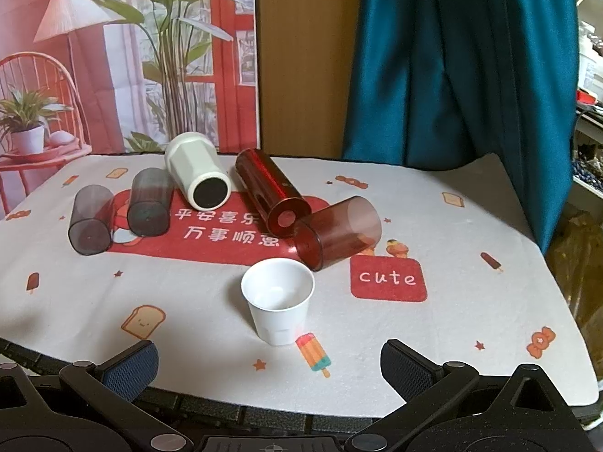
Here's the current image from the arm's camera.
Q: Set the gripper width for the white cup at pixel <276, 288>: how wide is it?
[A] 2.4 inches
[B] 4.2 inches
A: [A] 2.4 inches
